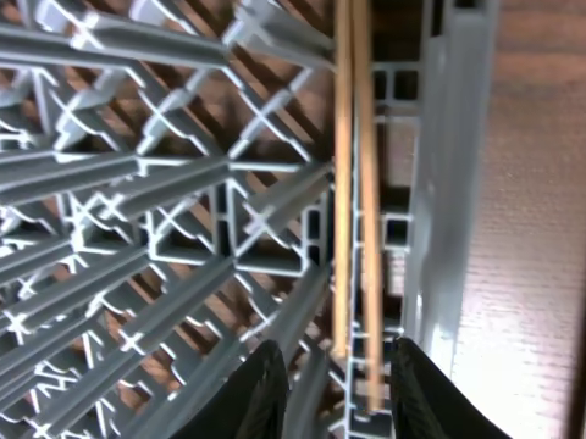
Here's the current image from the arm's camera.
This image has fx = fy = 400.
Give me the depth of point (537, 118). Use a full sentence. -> Along the camera's viewing axis, point (537, 118) is 16.7 cm out.
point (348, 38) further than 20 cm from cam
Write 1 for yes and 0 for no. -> 0
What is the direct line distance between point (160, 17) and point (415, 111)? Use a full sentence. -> The segment joining point (160, 17) and point (415, 111) has a length of 12.8 cm.
